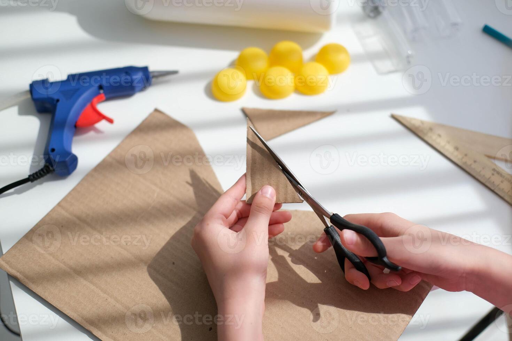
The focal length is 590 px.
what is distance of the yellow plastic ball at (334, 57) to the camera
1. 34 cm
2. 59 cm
2
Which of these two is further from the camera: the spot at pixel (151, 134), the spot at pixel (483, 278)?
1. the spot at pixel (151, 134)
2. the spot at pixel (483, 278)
1
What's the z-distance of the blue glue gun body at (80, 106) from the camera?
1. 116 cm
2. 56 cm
2
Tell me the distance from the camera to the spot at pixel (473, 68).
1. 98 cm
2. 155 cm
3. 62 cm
3
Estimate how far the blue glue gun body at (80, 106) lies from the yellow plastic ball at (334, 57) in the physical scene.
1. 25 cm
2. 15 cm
1
